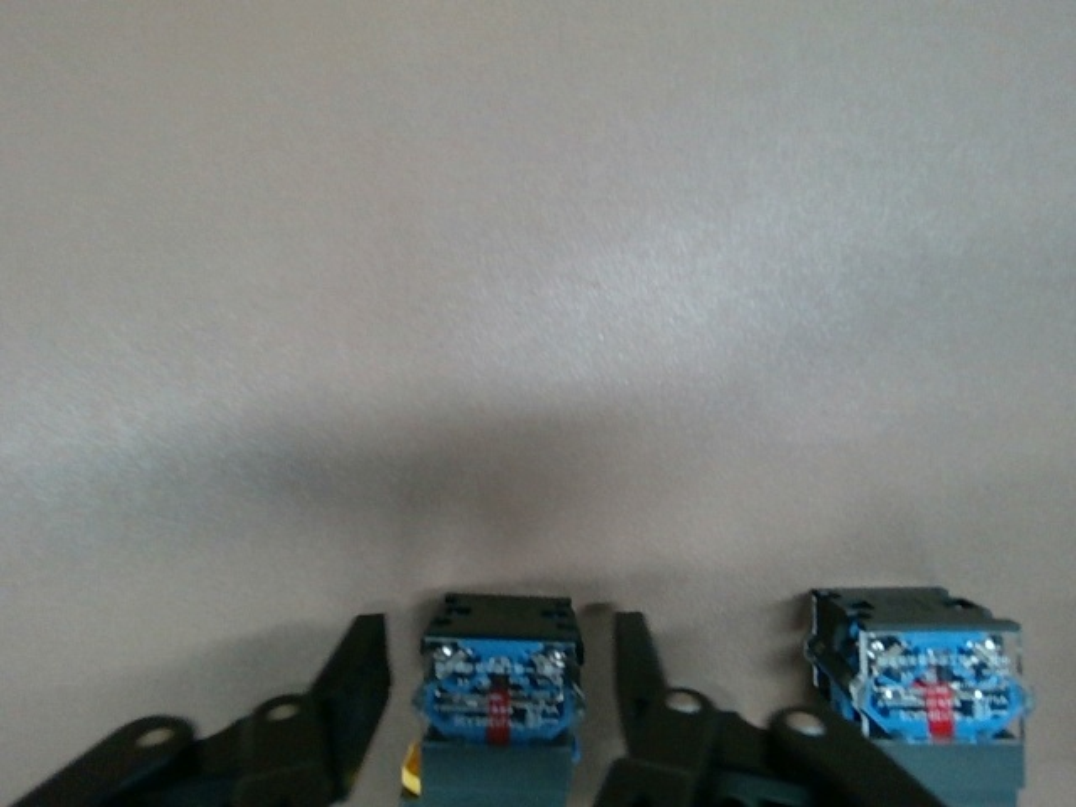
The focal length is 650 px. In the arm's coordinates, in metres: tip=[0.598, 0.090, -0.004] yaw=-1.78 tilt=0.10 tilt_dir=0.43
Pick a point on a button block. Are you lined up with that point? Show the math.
Button block: pixel (500, 688)
Where the gripper would land: (499, 642)
Gap right in the picture ≈ 0.004 m
Gap up in the picture ≈ 0.002 m
Picture right, in the arm's axes = (cos(yaw), sin(yaw)) = (cos(-1.78), sin(-1.78)) = (-0.208, -0.978)
Picture up, in the arm's axes = (-sin(yaw), cos(yaw)) = (0.978, -0.208)
Move = gap right · picture right + gap up · picture up = 0.004 · (-0.208, -0.978) + 0.002 · (0.978, -0.208) = (0.001, -0.004) m
Target = tip + move = (0.598, 0.090) + (0.001, -0.004) = (0.599, 0.086) m
Distance to move = √(0.001² + (-0.004)²) = 0.004 m
Lined up (within 0.02 m)? 0.004 < 0.02, so yes
